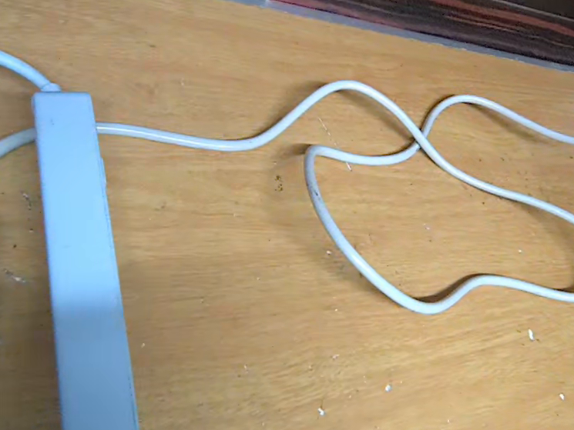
Input: farther from camera: the point at (504,231) than the point at (3,167)? Write 1 for yes and 0 for no.
Output: 1
Input: Tell me the distance from the viewpoint to the point at (368,175). Answer in centimetres. Round it.
Output: I'd say 39 centimeters.
Input: From the camera, how far is the point at (116,175), in centimetres? Round it.
Output: I'd say 32 centimeters.
Input: Check whether the distance from the camera to the point at (546,199) is below 30 centimeters. Write 1 for yes and 0 for no.
Output: 0
